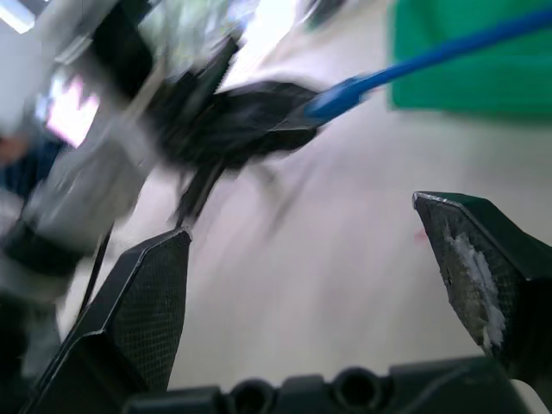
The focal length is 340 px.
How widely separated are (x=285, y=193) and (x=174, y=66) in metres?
0.14

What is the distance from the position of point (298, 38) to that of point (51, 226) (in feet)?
1.23

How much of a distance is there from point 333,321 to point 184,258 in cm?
12.5

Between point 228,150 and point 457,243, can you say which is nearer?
point 457,243

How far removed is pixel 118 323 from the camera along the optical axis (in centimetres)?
6.2

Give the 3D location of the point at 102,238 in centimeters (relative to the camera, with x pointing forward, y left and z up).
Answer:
(24.2, 12.1, -2.3)

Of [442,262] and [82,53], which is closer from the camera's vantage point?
[442,262]

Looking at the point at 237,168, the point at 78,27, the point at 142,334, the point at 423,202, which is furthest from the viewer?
the point at 237,168

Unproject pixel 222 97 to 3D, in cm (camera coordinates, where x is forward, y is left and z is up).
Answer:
(19.3, 2.8, 6.2)

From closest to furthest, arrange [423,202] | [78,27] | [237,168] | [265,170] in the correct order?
[423,202] < [78,27] < [237,168] < [265,170]

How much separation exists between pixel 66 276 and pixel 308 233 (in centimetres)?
17.6

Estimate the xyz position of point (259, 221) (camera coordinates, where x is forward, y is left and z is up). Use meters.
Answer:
(0.293, 0.011, -0.012)

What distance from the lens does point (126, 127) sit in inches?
6.97

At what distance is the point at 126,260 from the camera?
7.5 centimetres

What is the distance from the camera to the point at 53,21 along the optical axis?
0.14 m

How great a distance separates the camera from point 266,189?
0.31 meters

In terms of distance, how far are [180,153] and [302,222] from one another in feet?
0.35

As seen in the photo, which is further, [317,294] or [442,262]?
[317,294]

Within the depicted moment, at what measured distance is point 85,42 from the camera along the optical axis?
0.15 metres

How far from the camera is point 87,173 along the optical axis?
0.22 metres

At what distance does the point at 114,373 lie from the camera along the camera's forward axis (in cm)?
6.2

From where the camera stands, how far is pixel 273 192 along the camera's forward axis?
30.0cm

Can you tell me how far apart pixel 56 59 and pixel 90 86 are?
0.055 ft
